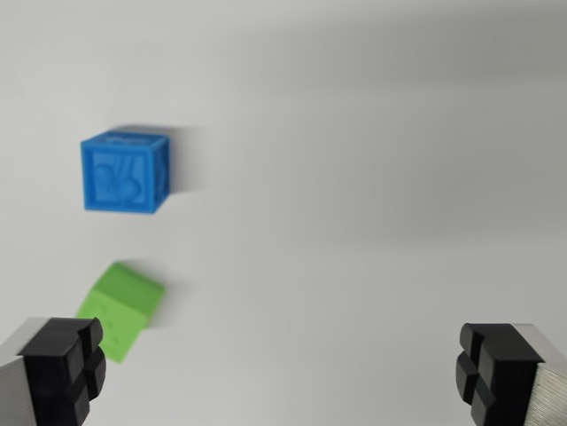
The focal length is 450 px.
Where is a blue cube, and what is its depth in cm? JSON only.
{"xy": [125, 164], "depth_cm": 34.6}
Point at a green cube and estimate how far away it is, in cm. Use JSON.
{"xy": [122, 299], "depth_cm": 38.5}
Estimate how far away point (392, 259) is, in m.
0.428
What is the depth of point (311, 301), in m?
0.441
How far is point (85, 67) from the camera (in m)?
0.369
